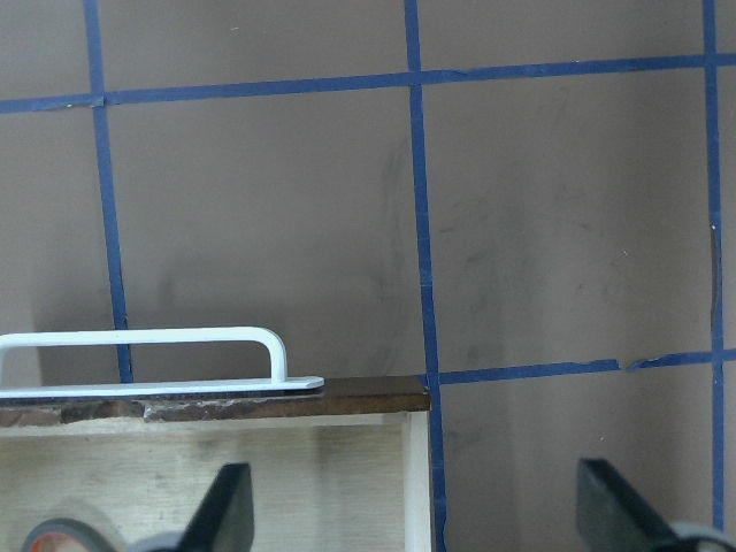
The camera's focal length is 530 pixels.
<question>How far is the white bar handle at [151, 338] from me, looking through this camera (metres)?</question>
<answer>0.423 m</answer>
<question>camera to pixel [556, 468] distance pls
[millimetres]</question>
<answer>444 mm</answer>
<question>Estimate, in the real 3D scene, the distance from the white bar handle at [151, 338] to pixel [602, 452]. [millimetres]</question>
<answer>382 mm</answer>
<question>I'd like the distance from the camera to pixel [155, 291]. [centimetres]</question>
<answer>42.0 cm</answer>
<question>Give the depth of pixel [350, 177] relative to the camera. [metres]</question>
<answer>0.420 m</answer>
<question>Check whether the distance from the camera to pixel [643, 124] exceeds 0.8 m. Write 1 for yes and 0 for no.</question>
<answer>0</answer>
